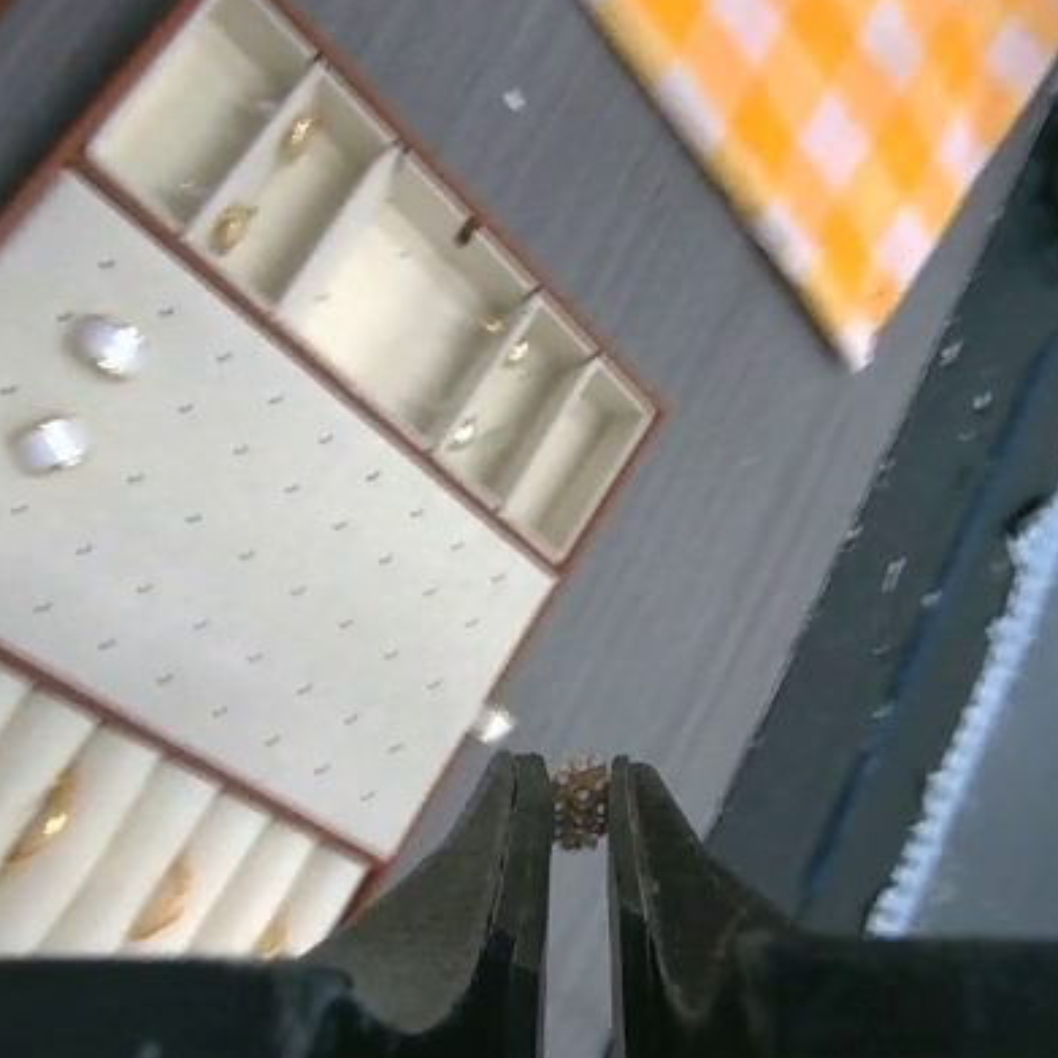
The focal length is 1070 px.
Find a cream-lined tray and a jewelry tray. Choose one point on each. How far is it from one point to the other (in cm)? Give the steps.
Cream-lined tray: pixel (244, 139), depth ≈ 24.8 cm
Jewelry tray: pixel (231, 631), depth ≈ 24.1 cm
Difference across the image ≈ 11.6 cm
Depth difference = 24.8 - 24.1 = 0.7 cm
Distance = sqrt(difference across the image^2 + depth difference^2) = sqrt(11.6^2 + 0.7^2) = 11.6 cm
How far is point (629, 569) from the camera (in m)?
0.338
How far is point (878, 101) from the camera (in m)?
0.374
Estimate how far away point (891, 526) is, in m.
0.414
